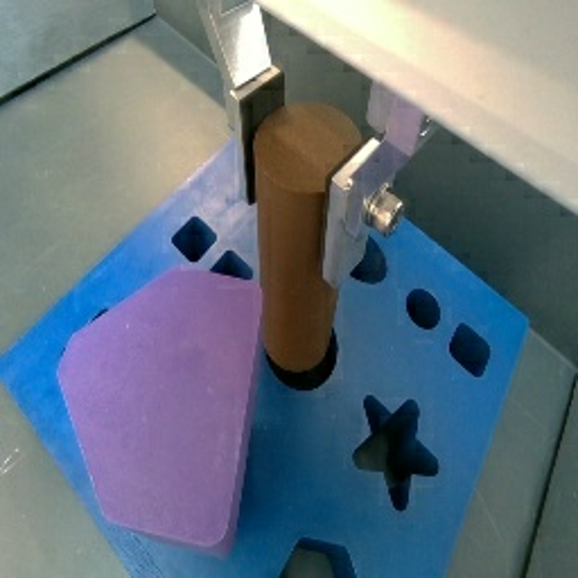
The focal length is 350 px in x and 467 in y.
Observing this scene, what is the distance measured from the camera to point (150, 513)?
77 mm

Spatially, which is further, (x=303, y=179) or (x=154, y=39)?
(x=154, y=39)

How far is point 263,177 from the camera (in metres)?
0.122

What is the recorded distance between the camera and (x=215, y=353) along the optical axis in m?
0.094

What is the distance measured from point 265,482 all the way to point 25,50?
1.285 ft

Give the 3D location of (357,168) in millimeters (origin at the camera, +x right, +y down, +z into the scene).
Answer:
(23, -27, 105)

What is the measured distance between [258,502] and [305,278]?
8.9 cm

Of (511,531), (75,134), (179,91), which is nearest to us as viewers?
(511,531)

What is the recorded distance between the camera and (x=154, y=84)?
1.213 ft

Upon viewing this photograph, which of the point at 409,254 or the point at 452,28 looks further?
the point at 409,254

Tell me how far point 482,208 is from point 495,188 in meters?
0.016

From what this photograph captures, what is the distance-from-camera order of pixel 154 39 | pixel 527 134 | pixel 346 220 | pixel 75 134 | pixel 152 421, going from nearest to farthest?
pixel 527 134 < pixel 152 421 < pixel 346 220 < pixel 75 134 < pixel 154 39

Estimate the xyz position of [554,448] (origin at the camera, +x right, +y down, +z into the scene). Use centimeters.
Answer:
(19.3, 8.5, 24.8)

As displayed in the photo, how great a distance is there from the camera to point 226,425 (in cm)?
8.7

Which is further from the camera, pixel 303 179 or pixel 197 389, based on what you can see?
pixel 303 179

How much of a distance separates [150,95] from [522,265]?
363 millimetres

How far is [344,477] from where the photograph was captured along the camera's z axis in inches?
7.07

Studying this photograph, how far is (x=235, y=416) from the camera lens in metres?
0.088

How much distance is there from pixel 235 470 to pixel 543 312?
290mm

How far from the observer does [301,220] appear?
0.404 ft

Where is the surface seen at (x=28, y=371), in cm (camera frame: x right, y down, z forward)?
(-13.7, 3.3, 18.8)

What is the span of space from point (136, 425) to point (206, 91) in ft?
1.127

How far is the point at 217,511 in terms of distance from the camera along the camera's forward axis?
7.9 cm
